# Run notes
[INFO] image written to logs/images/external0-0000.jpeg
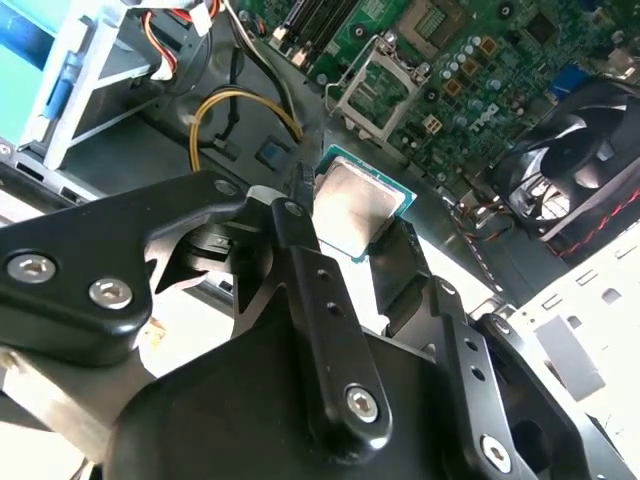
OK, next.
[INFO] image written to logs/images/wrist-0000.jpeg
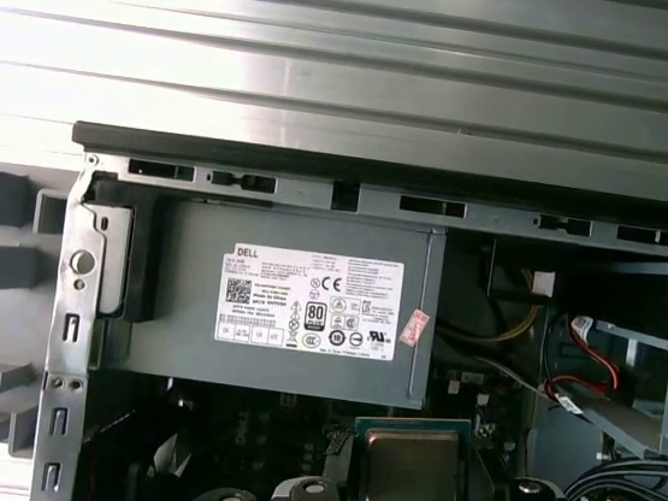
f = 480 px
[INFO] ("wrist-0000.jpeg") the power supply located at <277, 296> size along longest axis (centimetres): 11.7
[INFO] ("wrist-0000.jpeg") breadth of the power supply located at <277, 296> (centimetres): 7.6
